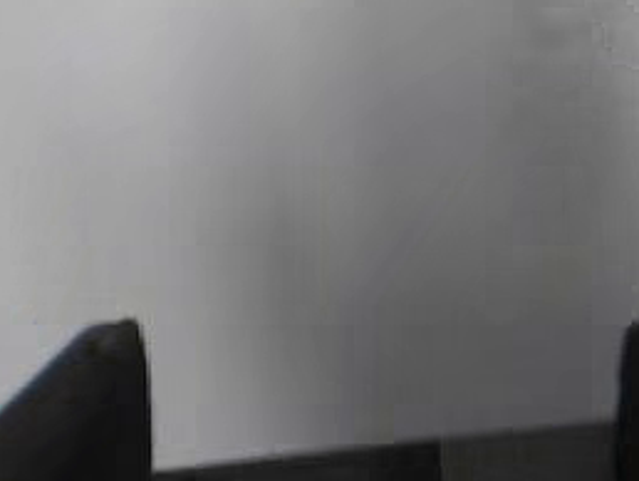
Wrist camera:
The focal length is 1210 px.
<question>Report the depth value at the spot at (531, 142). In cm, please. Use a full sentence.</question>
<answer>The z-distance from the camera to the spot at (531, 142) is 22.8 centimetres.</answer>
<question>What's the distance to the spot at (568, 231) from the camera position? In cm, please. Use a full sentence.</question>
<answer>Seen from the camera, the spot at (568, 231) lies at a depth of 23.4 centimetres.</answer>
<question>depth of the spot at (434, 182)
In cm, please. Use a full sentence.</question>
<answer>The spot at (434, 182) sits 22.8 centimetres from the camera.</answer>
<question>What depth would a depth sensor at the camera report for the spot at (45, 68)? In cm, please. Use a full sentence.</question>
<answer>The distance between the lens and the spot at (45, 68) is 21.5 centimetres.</answer>
<question>How far does the camera sit from the spot at (325, 50)? In cm, please. Use a full sentence.</question>
<answer>In camera coordinates, the spot at (325, 50) has a depth of 21.9 centimetres.</answer>
<question>Report the depth value at the spot at (231, 35). In cm, please. Use a full sentence.</question>
<answer>The spot at (231, 35) appears at a camera distance of 21.6 centimetres.</answer>
<question>If I drew a straight line from the spot at (45, 68) to the spot at (231, 35), how long would it be? In cm, please. Use a full sentence.</question>
<answer>Measured in 3D, the distance from the spot at (45, 68) to the spot at (231, 35) is 3.3 centimetres.</answer>
